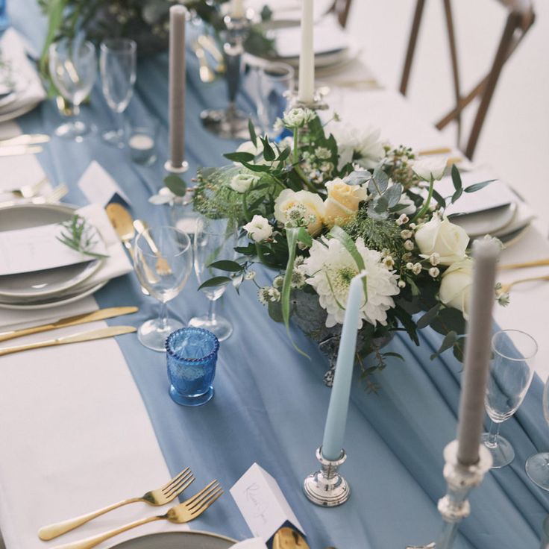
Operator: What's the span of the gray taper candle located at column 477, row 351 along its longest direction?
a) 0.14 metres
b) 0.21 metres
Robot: b
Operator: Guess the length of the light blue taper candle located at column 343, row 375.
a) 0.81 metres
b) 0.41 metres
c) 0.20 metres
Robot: c
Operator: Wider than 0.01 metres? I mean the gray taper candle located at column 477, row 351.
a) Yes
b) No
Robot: a
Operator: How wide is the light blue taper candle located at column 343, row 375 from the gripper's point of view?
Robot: 0.02 metres
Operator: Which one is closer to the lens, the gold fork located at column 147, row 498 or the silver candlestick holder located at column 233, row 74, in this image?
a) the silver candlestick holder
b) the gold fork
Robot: b
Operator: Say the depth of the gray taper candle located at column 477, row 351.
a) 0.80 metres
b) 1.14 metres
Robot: b
